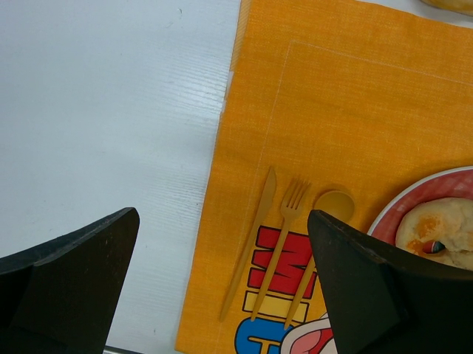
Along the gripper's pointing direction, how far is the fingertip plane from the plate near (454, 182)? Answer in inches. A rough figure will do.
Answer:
4 inches.
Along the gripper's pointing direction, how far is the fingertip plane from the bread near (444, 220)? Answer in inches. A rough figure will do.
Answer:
2 inches.
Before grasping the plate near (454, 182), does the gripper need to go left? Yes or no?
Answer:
No
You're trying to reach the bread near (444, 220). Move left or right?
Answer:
I'd say right.
